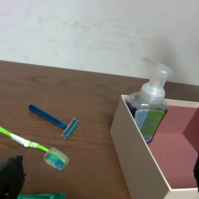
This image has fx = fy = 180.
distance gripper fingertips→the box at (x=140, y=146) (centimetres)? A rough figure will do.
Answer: 17
